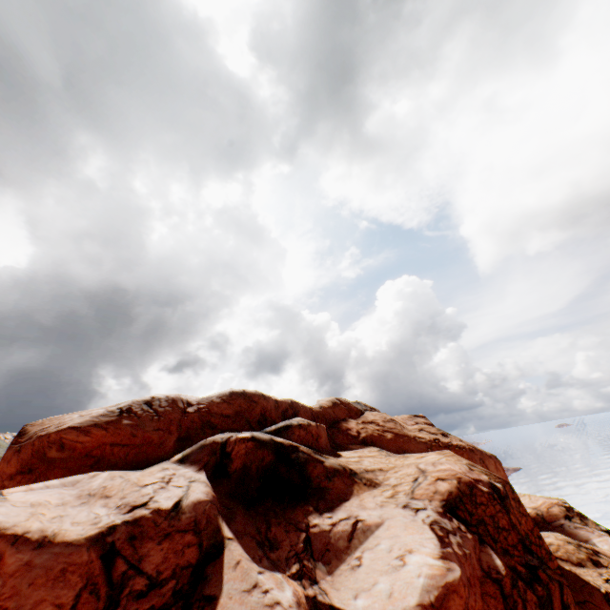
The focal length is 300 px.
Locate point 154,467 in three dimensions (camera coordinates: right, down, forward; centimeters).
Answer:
(-904, 978, 1836)

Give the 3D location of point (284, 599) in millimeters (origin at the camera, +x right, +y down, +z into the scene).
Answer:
(-732, 10533, 10891)

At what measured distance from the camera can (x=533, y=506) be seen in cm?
3706

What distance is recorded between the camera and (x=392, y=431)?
106ft

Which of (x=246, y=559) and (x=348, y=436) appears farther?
(x=348, y=436)

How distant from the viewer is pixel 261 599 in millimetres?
10758

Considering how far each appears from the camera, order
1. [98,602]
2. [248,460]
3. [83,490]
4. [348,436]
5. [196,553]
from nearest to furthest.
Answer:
1. [98,602]
2. [196,553]
3. [83,490]
4. [248,460]
5. [348,436]

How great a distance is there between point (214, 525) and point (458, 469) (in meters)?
14.9

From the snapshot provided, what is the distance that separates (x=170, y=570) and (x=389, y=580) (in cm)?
862

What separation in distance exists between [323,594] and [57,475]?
18.1 metres

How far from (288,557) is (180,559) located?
4.52 meters

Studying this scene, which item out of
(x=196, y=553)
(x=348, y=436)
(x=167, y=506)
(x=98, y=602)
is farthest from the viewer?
(x=348, y=436)

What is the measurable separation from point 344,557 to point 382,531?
2.20 metres

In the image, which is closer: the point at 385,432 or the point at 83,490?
the point at 83,490

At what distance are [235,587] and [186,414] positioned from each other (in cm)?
1484

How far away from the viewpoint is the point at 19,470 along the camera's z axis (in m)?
19.7

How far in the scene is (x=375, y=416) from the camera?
114ft

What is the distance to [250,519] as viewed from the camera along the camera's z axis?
1558cm

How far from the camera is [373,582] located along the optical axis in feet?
39.7

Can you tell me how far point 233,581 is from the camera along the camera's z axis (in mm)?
11625

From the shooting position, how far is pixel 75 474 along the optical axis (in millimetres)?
19594

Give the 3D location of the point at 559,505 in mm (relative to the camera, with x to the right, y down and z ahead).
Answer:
(29617, 23393, 35562)

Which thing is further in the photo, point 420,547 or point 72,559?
point 420,547
